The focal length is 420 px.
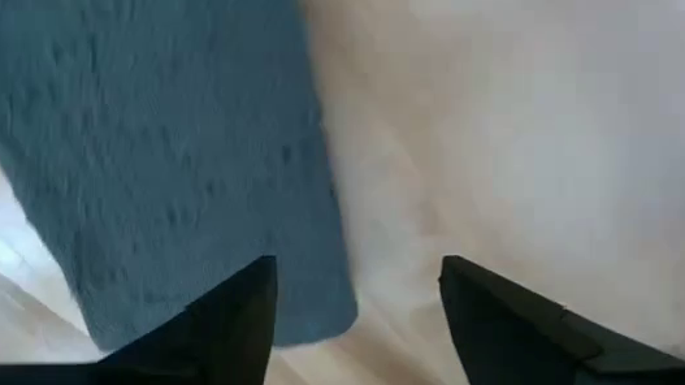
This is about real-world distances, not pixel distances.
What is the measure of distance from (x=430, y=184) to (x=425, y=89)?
3.4 cm

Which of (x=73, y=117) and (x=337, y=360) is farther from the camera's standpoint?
(x=337, y=360)

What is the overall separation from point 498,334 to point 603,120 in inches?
3.77

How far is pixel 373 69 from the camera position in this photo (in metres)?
0.133

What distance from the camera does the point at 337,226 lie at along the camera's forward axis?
0.162 meters

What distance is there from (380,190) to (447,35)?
0.056m

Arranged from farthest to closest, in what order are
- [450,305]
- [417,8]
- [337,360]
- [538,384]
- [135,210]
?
[337,360], [135,210], [417,8], [450,305], [538,384]

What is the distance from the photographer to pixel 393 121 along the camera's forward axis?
0.141 m

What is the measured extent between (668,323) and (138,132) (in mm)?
224

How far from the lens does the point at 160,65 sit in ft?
0.441

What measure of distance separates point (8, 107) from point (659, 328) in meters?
0.268

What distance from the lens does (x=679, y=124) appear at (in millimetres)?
139

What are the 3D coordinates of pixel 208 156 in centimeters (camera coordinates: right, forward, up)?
(-4.8, 14.9, 1.3)

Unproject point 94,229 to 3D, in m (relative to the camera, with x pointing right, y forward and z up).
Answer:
(-0.100, 0.164, -0.015)

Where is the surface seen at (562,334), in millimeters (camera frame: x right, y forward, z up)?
(34, 66, -22)

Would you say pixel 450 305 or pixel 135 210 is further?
pixel 135 210

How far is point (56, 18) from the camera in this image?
5.05 inches

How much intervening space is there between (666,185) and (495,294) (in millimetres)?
110

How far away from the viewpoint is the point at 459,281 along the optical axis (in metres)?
0.094

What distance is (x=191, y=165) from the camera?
15.0 cm

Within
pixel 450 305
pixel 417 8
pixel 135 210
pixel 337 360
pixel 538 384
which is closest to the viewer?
pixel 538 384

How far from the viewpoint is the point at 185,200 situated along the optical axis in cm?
15.7

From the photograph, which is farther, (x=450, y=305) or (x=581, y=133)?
(x=581, y=133)
